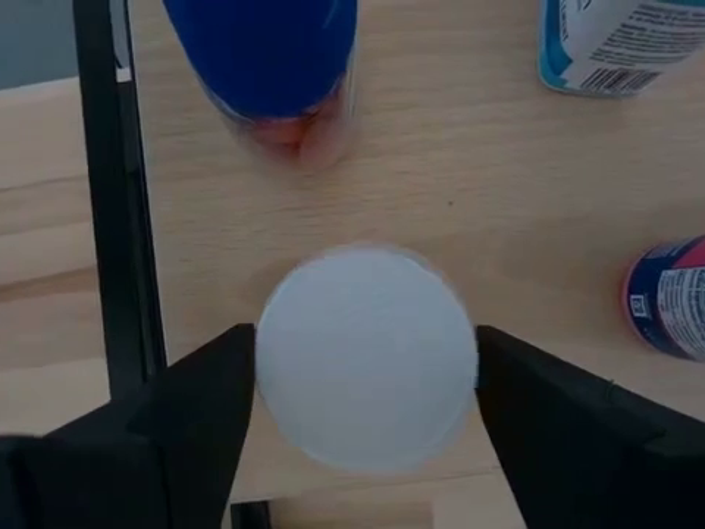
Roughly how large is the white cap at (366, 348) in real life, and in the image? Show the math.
True size ~ 4.1 cm
Edges: (366, 247), (366, 470)
Apparent size = 470 - 247 = 223 px
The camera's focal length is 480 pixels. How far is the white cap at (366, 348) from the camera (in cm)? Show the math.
Distance = focal length * true size / apparent size = 480 * 4.1 / 223 = 8.8 cm
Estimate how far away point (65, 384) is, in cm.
31.9
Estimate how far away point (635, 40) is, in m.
0.123
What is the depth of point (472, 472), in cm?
15.4
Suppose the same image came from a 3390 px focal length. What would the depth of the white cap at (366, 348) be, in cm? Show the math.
Distance = focal length * true size / apparent size = 3390 * 4.1 / 223 = 62.3 cm
